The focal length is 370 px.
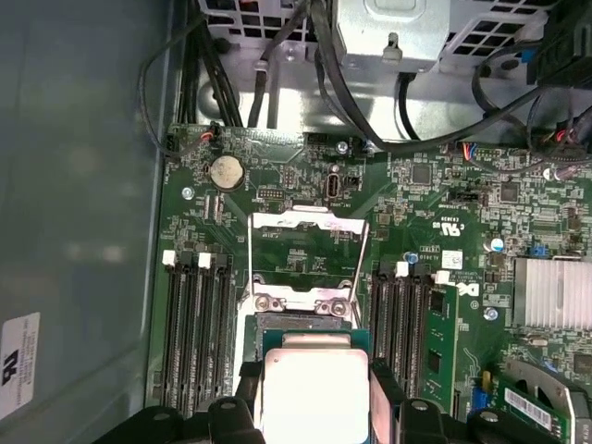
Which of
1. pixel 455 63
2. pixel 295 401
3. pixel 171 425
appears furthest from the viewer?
pixel 455 63

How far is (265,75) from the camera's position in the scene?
0.816 feet

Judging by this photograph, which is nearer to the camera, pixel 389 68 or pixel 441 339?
pixel 389 68

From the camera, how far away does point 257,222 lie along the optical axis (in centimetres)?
22.8

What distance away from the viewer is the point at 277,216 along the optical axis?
0.226m

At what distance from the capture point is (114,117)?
162 mm

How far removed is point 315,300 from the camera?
0.221m

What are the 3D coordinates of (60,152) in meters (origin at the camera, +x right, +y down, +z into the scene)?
(-0.078, -0.025, 0.122)

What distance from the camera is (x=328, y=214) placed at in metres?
0.228

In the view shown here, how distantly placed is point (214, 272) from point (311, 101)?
0.130 m

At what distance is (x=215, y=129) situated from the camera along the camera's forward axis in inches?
8.56

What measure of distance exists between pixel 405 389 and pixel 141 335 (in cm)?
16.2

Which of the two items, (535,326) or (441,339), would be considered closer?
(441,339)

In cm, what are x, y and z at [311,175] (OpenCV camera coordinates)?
(1.1, -3.2, 23.2)

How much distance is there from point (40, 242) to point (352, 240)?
0.538ft

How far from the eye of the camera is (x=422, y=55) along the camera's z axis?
0.153m

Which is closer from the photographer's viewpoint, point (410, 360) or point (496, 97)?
point (410, 360)

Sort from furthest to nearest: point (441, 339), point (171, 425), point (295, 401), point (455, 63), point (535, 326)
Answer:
point (455, 63), point (535, 326), point (441, 339), point (295, 401), point (171, 425)

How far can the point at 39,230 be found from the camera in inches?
4.54

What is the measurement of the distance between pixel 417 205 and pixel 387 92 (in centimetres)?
8.2

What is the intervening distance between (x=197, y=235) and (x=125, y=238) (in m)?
0.050

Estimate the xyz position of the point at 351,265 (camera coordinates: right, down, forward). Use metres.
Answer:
(0.036, 0.025, 0.229)

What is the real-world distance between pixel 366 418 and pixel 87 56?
17.4 cm
